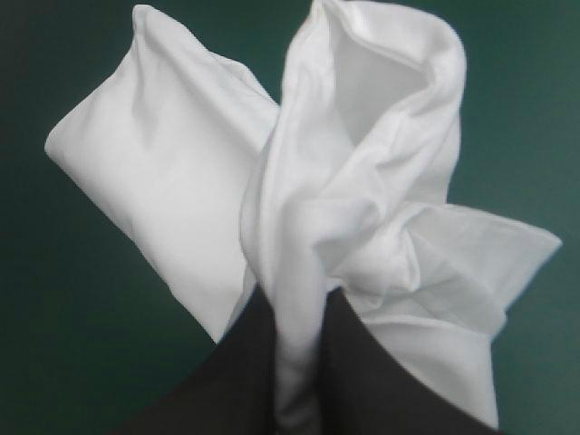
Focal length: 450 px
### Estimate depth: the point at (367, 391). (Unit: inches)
About 2.8 inches.

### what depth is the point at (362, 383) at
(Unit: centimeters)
Its depth is about 7.3 centimeters.

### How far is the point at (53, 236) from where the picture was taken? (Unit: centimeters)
Depth: 39.2 centimeters.

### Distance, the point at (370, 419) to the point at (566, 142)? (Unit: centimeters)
Somewhere around 27.9 centimeters.

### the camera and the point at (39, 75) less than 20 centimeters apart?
no

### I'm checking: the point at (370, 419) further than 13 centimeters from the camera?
no

